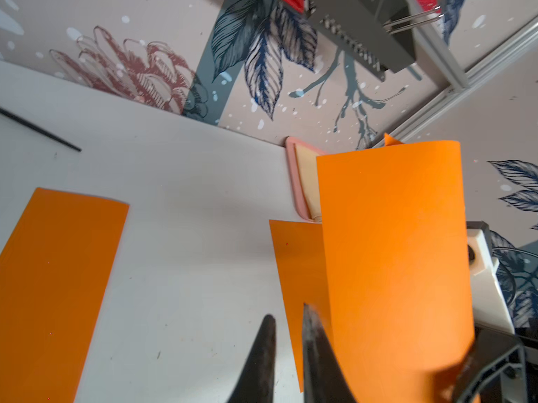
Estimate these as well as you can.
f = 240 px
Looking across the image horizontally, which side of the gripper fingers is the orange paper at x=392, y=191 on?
right
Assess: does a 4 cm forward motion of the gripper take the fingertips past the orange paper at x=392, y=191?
no
